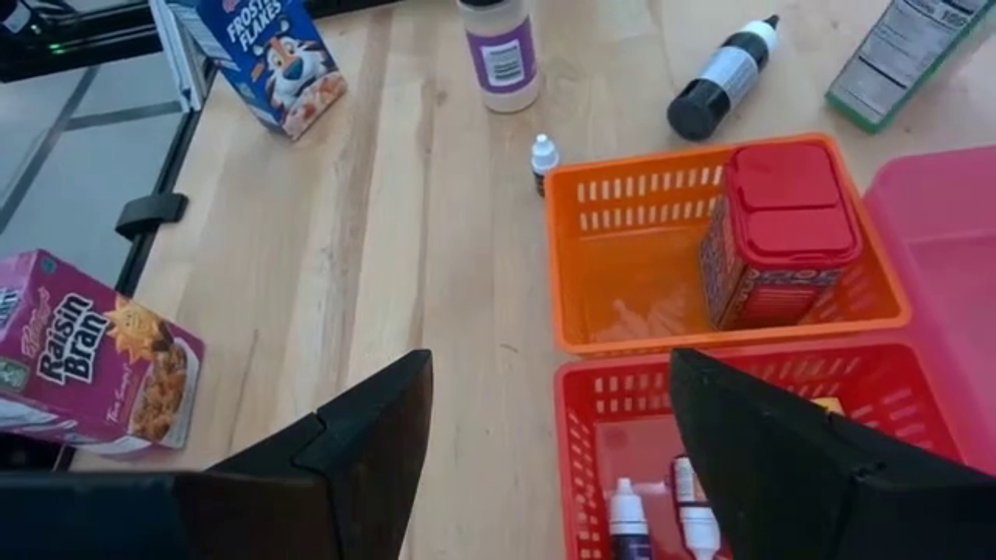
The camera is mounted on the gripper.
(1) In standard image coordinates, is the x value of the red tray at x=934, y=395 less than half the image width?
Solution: no
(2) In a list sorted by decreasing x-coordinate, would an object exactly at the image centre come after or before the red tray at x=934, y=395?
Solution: after
